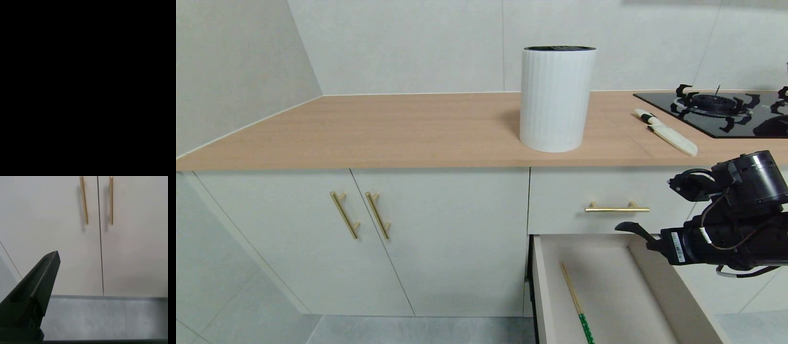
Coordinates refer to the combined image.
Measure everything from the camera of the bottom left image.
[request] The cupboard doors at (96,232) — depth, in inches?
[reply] 21.4 in
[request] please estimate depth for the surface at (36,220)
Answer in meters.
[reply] 0.548 m
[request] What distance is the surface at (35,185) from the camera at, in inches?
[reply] 18.5 in
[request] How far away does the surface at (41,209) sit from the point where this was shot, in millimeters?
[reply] 517 mm
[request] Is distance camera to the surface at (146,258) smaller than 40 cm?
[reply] no
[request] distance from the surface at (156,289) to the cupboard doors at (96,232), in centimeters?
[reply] 43.1 cm
